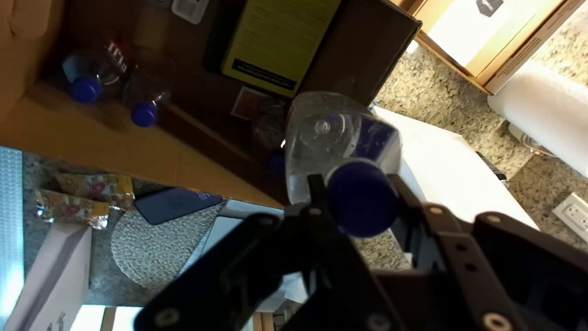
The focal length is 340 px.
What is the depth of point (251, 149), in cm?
58.2
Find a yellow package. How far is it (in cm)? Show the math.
Position in the image: (279, 41)
Edges: (239, 19), (316, 51)
Size in the image = sqrt((316 - 239)^2 + (51 - 19)^2) = 83 px
Real size: about 14.1 cm
Depth = focal length * real size / size in the image = 340 * 14.1 / 83 = 57.8 cm
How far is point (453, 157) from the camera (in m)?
0.644
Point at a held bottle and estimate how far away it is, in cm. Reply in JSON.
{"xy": [321, 133], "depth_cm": 19.4}
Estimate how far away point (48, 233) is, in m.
0.583
